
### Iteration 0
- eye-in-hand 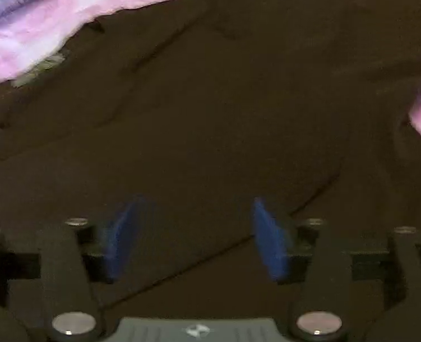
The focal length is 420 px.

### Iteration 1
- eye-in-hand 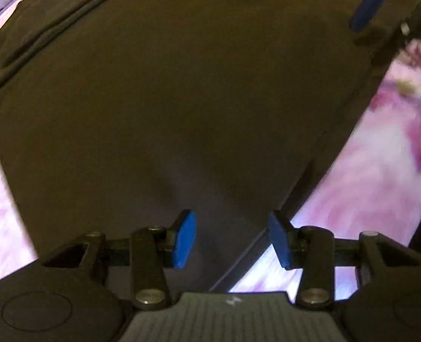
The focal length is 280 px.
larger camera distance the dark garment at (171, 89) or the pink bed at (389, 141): The dark garment.
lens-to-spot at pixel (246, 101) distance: 0.233m.
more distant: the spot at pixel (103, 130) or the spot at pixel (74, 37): The spot at pixel (74, 37).
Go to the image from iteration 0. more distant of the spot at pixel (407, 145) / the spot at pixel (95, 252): The spot at pixel (407, 145).
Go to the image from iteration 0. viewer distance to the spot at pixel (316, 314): 0.068m.
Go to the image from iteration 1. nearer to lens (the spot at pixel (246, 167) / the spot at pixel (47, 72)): The spot at pixel (246, 167).
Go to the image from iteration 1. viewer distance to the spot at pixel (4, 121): 0.298m.
